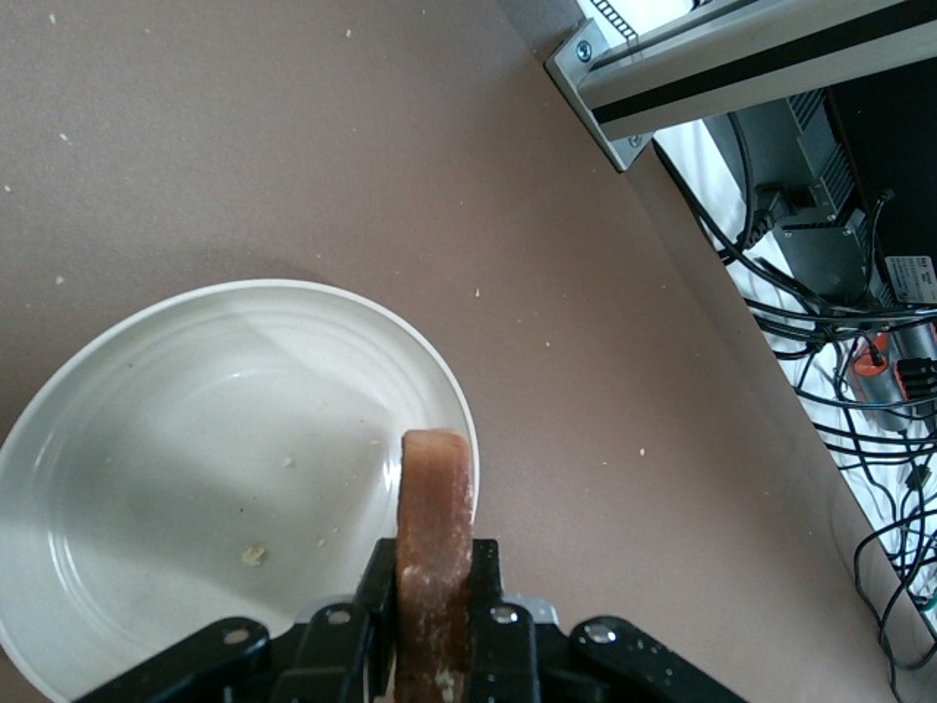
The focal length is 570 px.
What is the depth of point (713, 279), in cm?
41.5
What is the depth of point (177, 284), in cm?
23.2
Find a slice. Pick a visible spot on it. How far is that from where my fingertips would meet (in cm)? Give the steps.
Where the fingertips would meet: pixel (437, 572), depth ≈ 16.4 cm
Slice: pixel (434, 511), depth ≈ 14.0 cm
Ahead = object depth - fingertip depth = 14.0 - 16.4 = -2.4 cm
Right of the fingertips ≈ 0.1 cm
Down from the fingertips ≈ -2.4 cm
Straight-line distance = √(ahead² + right² + down²) = √((-2.4)² + 0.1² + (-2.4)²) = 3.4 cm
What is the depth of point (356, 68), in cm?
26.0
